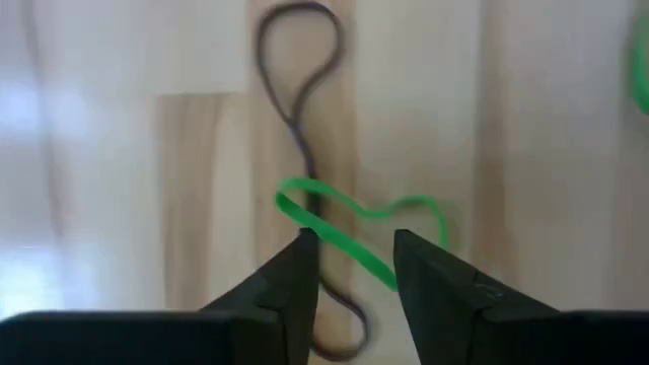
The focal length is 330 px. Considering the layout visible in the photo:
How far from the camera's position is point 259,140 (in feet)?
0.450

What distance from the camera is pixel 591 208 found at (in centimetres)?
12.1

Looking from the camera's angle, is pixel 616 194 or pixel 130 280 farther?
pixel 130 280

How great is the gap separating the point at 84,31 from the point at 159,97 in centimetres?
4.5

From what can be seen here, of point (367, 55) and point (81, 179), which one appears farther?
point (81, 179)

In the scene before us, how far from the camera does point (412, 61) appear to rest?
0.124 meters

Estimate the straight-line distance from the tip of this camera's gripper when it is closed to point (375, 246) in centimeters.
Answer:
2.8

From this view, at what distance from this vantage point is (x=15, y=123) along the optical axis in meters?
0.154

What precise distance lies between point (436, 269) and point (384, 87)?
77mm

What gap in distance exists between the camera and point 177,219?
147 millimetres

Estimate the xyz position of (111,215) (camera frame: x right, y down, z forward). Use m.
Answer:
(-0.101, 0.014, 0.152)

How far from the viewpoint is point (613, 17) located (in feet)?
0.370

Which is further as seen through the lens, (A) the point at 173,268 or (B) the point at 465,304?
(A) the point at 173,268

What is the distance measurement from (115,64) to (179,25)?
0.035 m

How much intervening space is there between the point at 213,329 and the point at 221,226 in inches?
4.51

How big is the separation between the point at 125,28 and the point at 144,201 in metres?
0.075

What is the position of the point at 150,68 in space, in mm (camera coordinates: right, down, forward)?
(-76, -51, 141)

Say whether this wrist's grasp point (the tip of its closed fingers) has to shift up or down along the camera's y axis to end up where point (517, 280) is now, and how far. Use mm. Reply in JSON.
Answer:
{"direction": "down", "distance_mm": 18}

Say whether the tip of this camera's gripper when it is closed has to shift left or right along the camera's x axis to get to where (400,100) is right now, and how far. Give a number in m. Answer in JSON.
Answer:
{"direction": "right", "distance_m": 0.018}

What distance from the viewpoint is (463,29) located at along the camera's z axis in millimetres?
120

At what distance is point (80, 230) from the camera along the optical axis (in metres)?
0.156

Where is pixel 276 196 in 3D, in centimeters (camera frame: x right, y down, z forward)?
(-2.1, 0.4, 13.7)

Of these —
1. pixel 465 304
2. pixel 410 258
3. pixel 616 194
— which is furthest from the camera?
pixel 616 194

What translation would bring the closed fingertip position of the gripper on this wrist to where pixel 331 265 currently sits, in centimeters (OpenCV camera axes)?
(-0.9, 1.4, 2.9)

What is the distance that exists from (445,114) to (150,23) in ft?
0.419

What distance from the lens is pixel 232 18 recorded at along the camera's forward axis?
0.133 meters

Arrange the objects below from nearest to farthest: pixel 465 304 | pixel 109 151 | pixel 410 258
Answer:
pixel 465 304 → pixel 410 258 → pixel 109 151
